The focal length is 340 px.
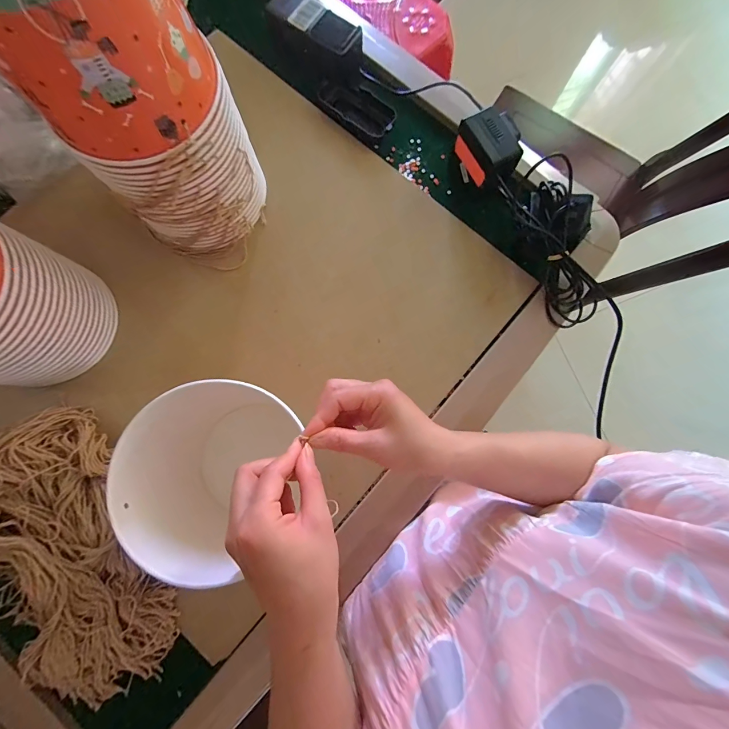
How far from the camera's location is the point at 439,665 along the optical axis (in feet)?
0.84

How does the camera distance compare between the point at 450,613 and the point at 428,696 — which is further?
the point at 450,613

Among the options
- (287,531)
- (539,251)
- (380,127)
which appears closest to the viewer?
(287,531)

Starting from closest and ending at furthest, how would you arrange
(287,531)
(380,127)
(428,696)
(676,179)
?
(287,531) < (428,696) < (380,127) < (676,179)

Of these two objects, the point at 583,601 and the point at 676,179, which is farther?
the point at 676,179

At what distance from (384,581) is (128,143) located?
461mm

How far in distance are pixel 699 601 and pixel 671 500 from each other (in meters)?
0.07

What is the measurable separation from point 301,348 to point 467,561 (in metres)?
0.29

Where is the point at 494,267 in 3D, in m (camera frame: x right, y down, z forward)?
(0.168, -0.126, 0.438)

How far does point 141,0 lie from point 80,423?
1.278 feet

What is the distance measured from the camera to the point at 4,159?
42.1 centimetres

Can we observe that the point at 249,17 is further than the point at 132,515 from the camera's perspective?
Yes

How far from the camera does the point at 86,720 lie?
364 millimetres

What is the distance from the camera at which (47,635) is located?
335 millimetres

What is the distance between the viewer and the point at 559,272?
0.43 m

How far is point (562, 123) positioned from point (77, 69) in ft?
3.24

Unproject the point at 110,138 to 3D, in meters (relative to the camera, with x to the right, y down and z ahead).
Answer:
(-0.204, -0.181, 0.272)

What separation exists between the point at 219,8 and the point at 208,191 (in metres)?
0.42

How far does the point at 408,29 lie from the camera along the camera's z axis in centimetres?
71.3

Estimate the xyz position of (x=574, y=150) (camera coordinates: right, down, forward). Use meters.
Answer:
(0.526, -0.536, 0.849)

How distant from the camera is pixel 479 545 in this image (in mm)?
320

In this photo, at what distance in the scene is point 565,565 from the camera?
25.2 centimetres

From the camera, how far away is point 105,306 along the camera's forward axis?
410 millimetres
